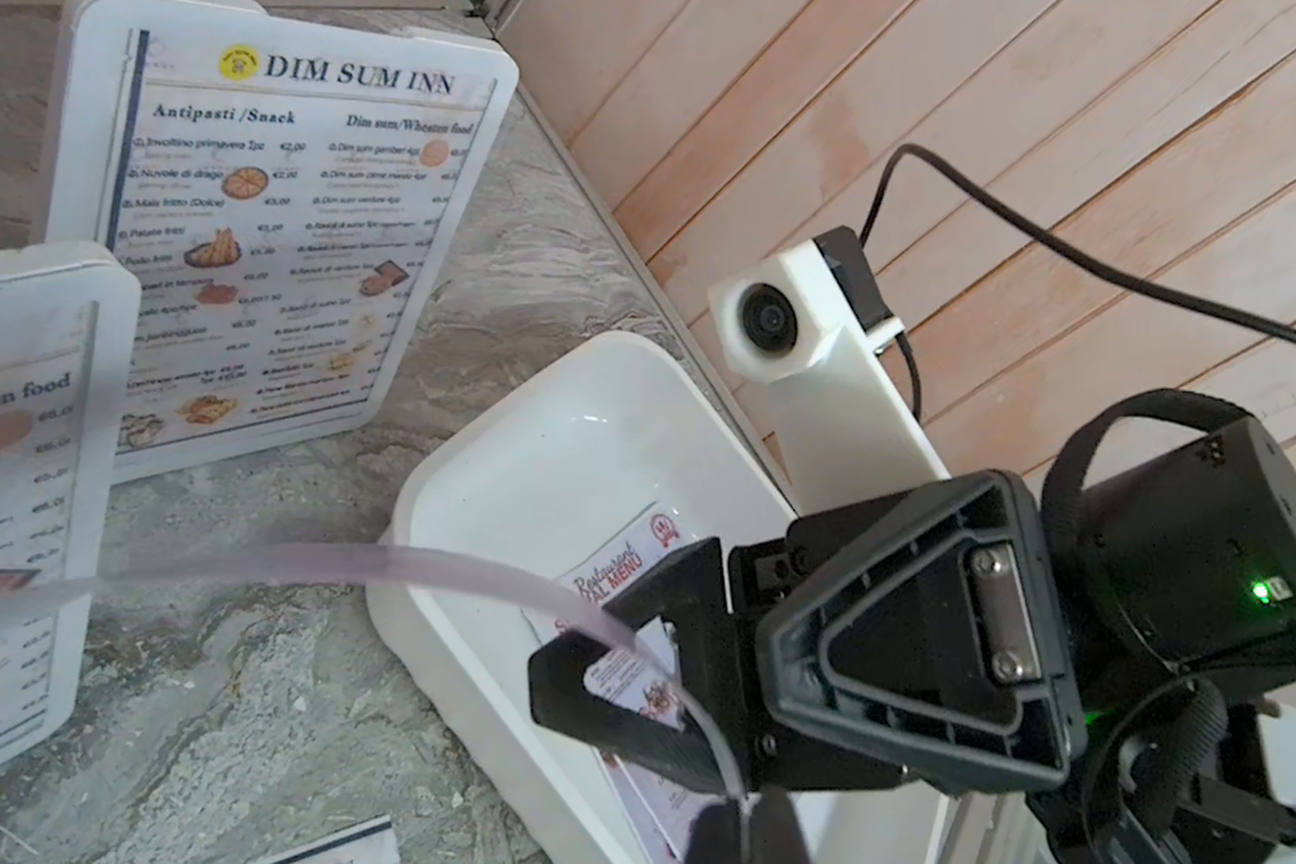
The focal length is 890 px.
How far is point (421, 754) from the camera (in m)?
0.43
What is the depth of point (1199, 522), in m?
0.27
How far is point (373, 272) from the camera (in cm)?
41.4
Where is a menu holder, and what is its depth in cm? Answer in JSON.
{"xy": [259, 153], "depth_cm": 32.8}
